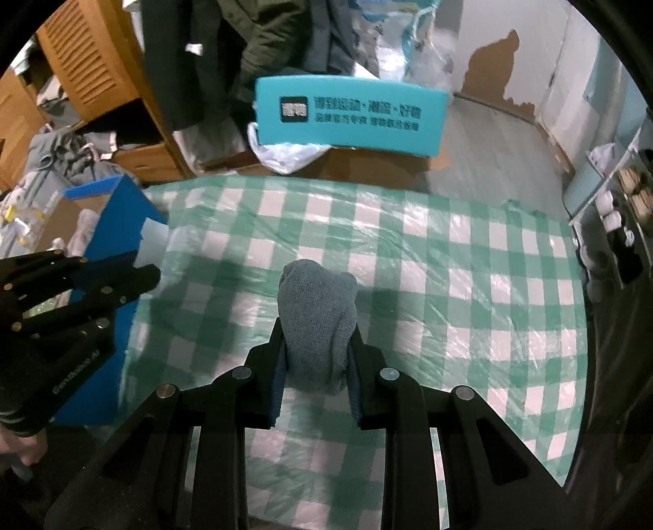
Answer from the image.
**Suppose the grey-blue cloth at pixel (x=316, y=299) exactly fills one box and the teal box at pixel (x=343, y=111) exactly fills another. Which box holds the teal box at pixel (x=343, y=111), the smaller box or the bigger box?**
the bigger box

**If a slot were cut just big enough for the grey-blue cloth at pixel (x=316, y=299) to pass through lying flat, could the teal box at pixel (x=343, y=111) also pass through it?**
no

